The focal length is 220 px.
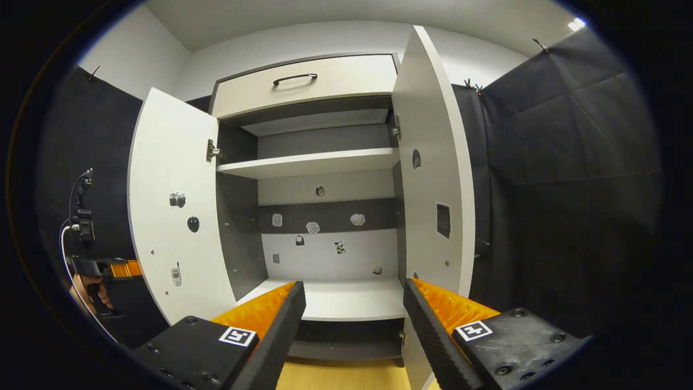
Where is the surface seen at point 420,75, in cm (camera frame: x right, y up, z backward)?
(10.6, 19.1, -24.0)

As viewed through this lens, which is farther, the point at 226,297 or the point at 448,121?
the point at 226,297

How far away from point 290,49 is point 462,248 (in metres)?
1.496

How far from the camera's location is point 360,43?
1.028 metres

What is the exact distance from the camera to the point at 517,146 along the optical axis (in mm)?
724

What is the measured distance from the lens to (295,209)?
30.14 inches

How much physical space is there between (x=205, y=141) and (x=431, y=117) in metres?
0.513

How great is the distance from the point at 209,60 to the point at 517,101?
2.036 metres

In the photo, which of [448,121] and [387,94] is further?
[387,94]

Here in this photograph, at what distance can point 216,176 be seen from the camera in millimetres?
504

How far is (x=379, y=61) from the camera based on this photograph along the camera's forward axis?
0.448 m

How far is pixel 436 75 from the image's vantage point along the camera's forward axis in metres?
0.193

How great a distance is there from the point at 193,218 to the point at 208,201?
0.075 metres

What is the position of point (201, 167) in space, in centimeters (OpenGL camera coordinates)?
(-36.1, 7.3, -42.8)

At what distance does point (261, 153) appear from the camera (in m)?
0.741

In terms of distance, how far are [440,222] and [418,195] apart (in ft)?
0.353

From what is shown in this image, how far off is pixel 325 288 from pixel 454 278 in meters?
0.570

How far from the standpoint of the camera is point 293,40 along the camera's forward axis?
1.029 metres

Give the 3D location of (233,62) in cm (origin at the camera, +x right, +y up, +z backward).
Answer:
(-78.8, 102.7, -101.9)

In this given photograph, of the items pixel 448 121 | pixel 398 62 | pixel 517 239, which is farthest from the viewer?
pixel 517 239

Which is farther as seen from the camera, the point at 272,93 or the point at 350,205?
the point at 350,205

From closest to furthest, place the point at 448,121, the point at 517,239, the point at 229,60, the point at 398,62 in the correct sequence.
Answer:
the point at 448,121 → the point at 398,62 → the point at 517,239 → the point at 229,60

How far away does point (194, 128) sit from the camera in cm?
38.8
